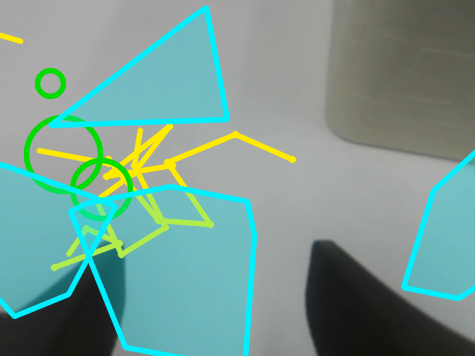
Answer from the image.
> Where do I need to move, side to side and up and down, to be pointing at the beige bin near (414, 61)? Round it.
14 cm to the right / 3 cm up
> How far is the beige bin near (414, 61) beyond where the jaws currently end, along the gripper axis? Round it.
about 21 cm
